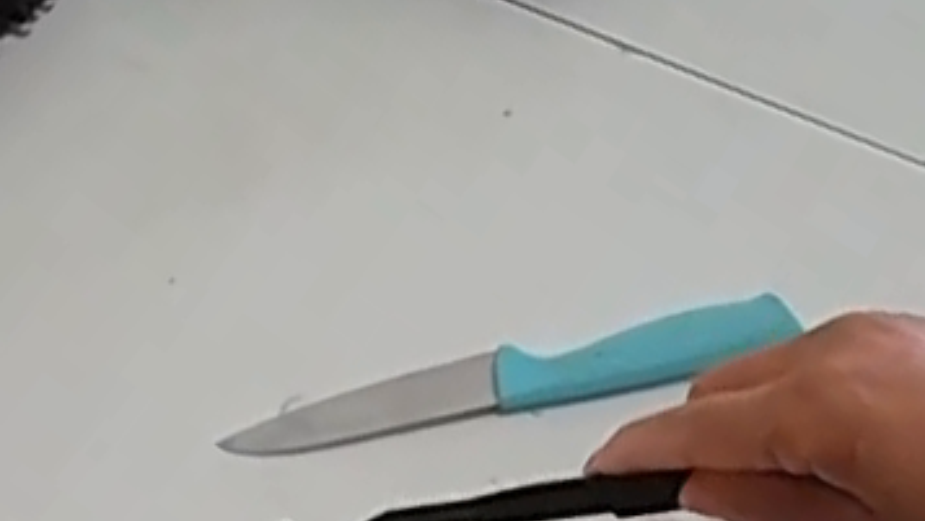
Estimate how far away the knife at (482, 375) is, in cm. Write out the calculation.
Edge pixels: (220, 441), (799, 323)
True span across the view ≈ 19.0 cm
Span in the image = √((799 − 220)² + (441 − 323)²) = 591 px
Focal length ≈ 1480 px
Distance = focal length × true span / span in the image = 1480 × 19.0 / 591 = 47.6 cm
